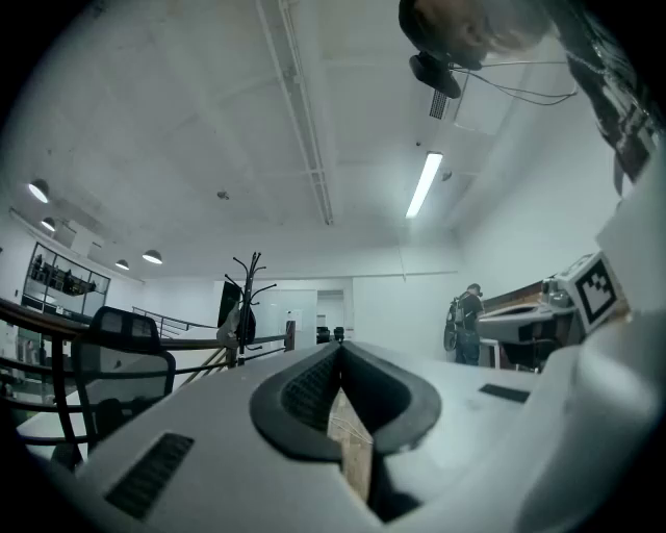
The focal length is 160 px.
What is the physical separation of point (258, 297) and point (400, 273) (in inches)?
178.19

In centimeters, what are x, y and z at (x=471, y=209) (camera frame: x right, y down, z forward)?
(278.3, -111.6, 250.5)

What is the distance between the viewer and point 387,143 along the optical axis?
6.017 ft

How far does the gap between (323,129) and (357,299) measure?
273.6cm

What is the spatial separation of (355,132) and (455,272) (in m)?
3.19

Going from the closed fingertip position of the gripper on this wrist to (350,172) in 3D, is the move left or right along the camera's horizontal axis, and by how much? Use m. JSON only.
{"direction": "right", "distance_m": 0.236}

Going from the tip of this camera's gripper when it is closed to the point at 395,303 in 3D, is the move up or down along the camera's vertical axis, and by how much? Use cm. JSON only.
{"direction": "down", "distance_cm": 68.7}

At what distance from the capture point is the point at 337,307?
7223 millimetres

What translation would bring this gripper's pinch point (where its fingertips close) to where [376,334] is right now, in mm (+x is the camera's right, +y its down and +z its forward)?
(734, 1221, 2546)

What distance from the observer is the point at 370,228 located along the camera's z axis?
3372mm

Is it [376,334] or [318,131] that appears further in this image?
[376,334]

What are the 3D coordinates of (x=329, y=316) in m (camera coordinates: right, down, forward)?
(-0.271, 2.458, 7.110)

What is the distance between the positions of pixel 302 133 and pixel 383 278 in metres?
2.75

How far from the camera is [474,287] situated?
2.12m

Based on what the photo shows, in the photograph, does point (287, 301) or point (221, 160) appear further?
point (287, 301)

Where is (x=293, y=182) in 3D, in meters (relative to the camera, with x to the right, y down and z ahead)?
(-0.747, -1.487, 2.615)

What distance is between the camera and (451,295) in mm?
2739

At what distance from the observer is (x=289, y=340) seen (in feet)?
8.86

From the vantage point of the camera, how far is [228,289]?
4.30 m

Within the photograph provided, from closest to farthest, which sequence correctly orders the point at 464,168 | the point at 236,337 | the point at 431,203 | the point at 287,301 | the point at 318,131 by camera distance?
the point at 236,337 < the point at 318,131 < the point at 464,168 < the point at 431,203 < the point at 287,301

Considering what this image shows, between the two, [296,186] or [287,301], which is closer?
[296,186]

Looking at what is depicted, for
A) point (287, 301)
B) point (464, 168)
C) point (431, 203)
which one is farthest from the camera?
point (287, 301)

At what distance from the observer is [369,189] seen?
2665 mm

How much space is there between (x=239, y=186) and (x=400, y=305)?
12.590ft

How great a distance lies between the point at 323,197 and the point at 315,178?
1.355 feet

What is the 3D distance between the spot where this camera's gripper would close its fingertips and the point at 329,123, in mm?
2332

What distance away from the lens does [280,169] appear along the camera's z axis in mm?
2325
